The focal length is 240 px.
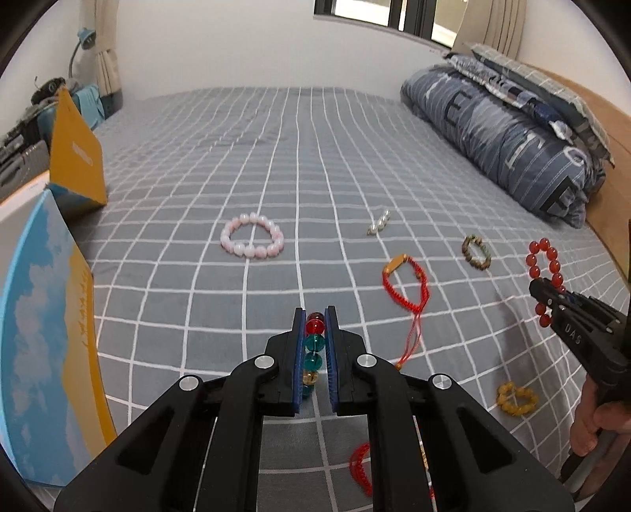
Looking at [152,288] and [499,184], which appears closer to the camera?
[152,288]

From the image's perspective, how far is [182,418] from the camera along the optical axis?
47 mm

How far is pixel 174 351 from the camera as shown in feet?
0.52

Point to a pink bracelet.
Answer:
(252,235)

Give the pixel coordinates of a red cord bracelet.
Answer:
(406,284)

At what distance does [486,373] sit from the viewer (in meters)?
0.17

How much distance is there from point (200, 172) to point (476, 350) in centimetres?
47.6

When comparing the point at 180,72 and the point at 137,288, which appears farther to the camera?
the point at 180,72

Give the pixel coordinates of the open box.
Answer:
[51,335]

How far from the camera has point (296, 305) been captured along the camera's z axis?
8.05 inches

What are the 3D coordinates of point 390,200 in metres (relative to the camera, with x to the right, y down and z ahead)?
(0.120, -0.092, 0.362)

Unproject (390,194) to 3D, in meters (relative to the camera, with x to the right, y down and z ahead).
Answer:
(0.126, -0.106, 0.378)

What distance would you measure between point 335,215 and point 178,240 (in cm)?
19.8

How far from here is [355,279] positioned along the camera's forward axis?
0.23 metres

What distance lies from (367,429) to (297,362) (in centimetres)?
10.7

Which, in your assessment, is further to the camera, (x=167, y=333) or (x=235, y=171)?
(x=235, y=171)

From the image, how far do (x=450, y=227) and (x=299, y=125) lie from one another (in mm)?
532

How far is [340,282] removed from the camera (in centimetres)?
22.7

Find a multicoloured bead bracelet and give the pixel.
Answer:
(314, 342)

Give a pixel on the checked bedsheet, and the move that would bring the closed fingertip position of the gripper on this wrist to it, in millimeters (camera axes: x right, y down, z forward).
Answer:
[197,177], offset (-200, -174, 236)

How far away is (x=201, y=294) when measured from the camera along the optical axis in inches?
7.87

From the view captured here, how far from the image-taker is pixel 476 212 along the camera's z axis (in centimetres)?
37.6
